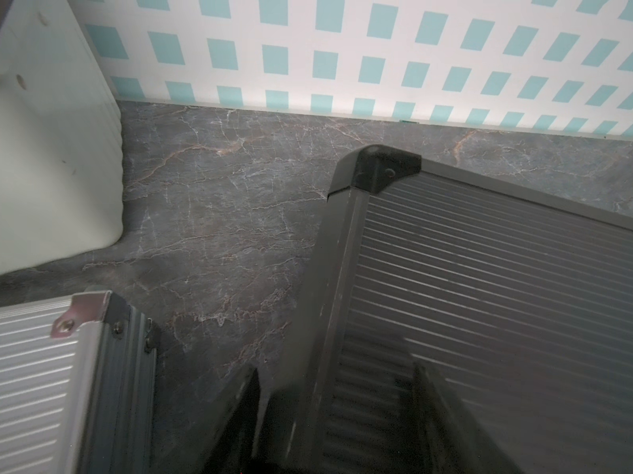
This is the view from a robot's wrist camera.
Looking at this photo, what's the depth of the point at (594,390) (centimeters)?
10.4

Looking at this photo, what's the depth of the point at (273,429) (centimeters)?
8.6

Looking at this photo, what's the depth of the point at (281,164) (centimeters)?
28.3

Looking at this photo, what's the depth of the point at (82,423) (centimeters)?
11.3

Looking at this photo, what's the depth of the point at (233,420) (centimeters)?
6.7

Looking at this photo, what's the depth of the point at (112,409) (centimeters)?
13.0

